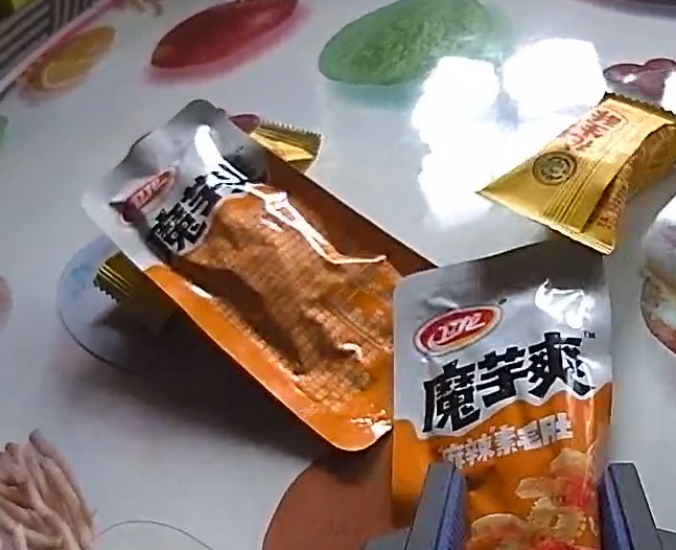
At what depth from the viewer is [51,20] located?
0.457 meters

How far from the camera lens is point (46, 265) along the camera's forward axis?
0.230 m

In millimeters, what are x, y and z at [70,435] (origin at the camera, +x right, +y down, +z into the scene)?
(-81, 44, 173)

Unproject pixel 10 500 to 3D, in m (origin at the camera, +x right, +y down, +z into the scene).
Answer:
(-0.101, 0.061, 0.164)

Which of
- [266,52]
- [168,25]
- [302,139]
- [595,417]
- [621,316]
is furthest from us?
[168,25]

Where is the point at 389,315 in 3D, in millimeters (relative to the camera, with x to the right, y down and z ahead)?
(13, 10, 159)

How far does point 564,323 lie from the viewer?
133 millimetres

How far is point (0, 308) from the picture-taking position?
0.223 m

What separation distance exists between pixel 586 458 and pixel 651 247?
0.076 meters

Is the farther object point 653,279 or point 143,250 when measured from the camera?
point 143,250

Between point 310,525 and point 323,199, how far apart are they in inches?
3.42

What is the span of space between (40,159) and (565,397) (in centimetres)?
27.3

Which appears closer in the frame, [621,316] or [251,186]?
[621,316]

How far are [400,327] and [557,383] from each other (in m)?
0.043

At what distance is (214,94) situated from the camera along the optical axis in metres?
0.281

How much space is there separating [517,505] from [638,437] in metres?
0.036

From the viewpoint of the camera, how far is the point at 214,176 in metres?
0.188

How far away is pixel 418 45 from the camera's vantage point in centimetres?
26.6

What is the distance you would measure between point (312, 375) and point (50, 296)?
11.8 centimetres

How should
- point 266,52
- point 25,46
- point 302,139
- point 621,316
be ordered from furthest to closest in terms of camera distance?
point 25,46 > point 266,52 > point 302,139 > point 621,316

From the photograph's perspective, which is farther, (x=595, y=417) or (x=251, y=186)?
(x=251, y=186)

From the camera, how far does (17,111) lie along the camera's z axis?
1.139 ft

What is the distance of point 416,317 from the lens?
153 mm
